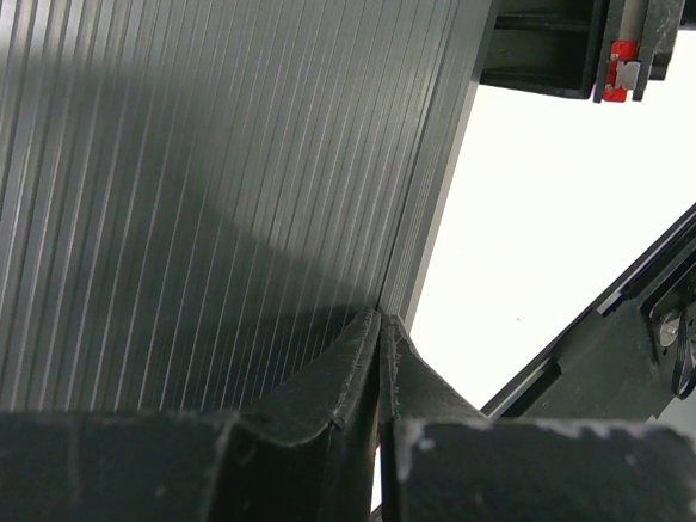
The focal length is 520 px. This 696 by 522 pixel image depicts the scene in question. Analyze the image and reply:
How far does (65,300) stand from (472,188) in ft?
0.717

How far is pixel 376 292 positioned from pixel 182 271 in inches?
2.15

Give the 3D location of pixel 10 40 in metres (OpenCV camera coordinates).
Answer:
(-0.060, -0.040, 0.099)

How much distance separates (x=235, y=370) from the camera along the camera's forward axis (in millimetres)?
135

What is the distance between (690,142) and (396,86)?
346 mm

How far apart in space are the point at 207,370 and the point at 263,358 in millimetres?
14

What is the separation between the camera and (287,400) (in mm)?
83

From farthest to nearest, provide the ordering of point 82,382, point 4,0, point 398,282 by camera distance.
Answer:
1. point 398,282
2. point 82,382
3. point 4,0

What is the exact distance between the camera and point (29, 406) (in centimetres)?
11.4

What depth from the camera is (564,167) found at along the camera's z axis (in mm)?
313

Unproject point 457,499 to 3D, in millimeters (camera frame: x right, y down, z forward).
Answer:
(6, 14, 29)

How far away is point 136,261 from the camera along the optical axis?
117mm

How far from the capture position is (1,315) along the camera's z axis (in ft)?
0.354

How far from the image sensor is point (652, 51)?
0.155m

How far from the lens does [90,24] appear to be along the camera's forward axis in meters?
0.103

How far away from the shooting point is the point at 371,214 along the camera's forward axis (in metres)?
0.143

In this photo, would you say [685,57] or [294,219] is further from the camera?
[685,57]

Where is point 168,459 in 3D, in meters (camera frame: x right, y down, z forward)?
(-0.011, 0.012, 0.033)

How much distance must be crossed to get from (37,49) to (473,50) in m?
0.107

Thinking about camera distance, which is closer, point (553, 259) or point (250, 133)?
point (250, 133)

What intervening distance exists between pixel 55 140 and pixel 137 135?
0.048 ft

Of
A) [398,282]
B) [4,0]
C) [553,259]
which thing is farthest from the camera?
[553,259]

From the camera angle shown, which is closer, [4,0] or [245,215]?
[4,0]
